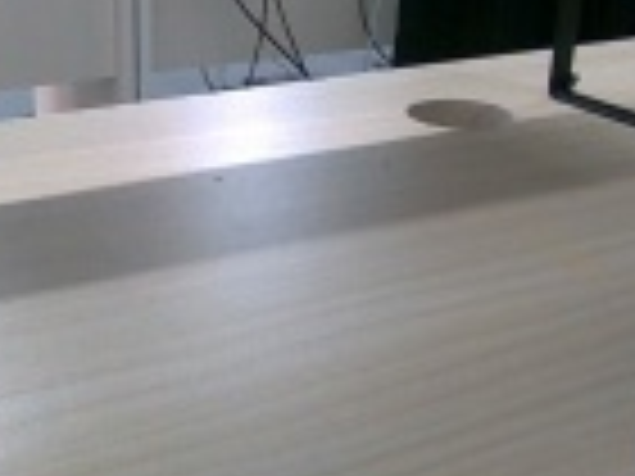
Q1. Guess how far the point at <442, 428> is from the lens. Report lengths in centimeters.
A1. From the lens, the point at <442, 428> is about 29 centimeters away.

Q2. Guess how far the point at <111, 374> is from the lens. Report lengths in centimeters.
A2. From the lens, the point at <111, 374> is about 31 centimeters away.

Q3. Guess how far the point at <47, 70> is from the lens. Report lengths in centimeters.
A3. From the lens, the point at <47, 70> is about 142 centimeters away.

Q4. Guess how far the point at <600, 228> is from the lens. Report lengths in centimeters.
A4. From the lens, the point at <600, 228> is about 44 centimeters away.

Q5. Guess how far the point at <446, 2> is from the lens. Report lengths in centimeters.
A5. From the lens, the point at <446, 2> is about 167 centimeters away.

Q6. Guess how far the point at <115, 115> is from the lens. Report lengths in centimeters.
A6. From the lens, the point at <115, 115> is about 57 centimeters away.

